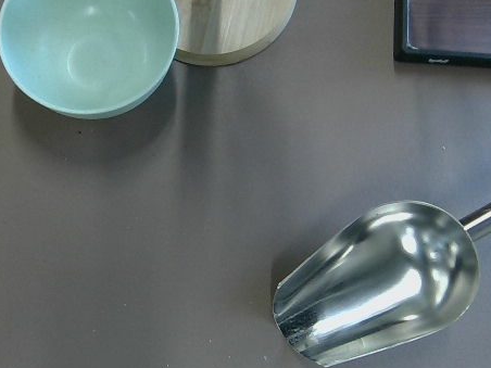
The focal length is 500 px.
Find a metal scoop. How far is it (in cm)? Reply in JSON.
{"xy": [393, 279], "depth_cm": 37.4}
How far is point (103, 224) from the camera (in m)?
0.405
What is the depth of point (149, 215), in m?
0.406
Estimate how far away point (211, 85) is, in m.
0.424
